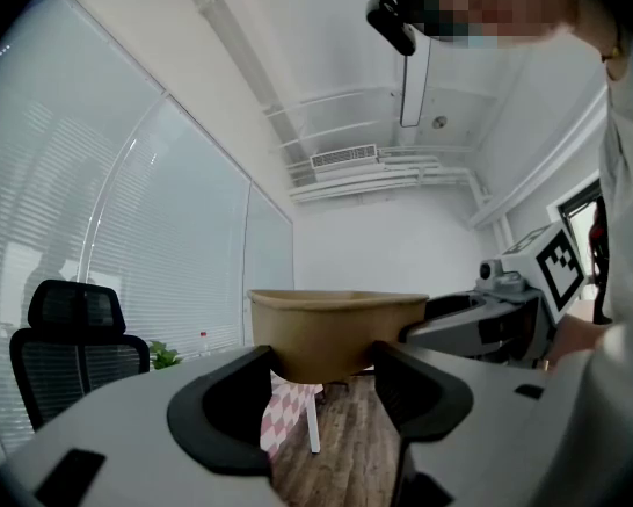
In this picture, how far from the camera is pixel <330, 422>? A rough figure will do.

~1.2 m

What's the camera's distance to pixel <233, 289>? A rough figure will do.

~1.3 m

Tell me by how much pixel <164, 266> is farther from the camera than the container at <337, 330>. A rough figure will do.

~0.7 m

